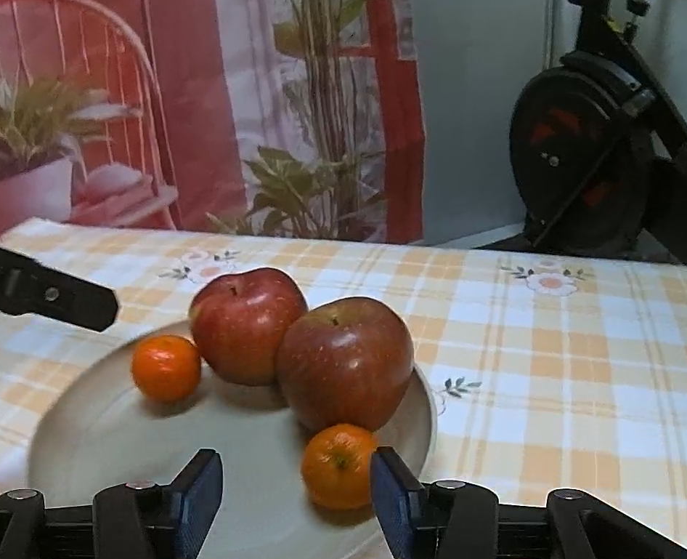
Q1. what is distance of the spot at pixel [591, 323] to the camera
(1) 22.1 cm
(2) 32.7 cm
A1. 2

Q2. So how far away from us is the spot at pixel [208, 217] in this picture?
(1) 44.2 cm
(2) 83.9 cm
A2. 2

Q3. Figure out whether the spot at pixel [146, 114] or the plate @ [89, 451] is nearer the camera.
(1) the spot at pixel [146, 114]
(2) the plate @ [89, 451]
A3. 2

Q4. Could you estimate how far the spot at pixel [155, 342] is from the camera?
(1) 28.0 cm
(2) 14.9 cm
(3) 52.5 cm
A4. 1

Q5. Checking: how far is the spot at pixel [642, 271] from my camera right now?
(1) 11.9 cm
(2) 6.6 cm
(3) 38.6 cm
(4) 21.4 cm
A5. 3

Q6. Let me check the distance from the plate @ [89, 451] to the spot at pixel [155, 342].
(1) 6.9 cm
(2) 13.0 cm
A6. 1

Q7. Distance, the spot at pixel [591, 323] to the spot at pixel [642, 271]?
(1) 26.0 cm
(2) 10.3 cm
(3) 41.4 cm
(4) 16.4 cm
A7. 2

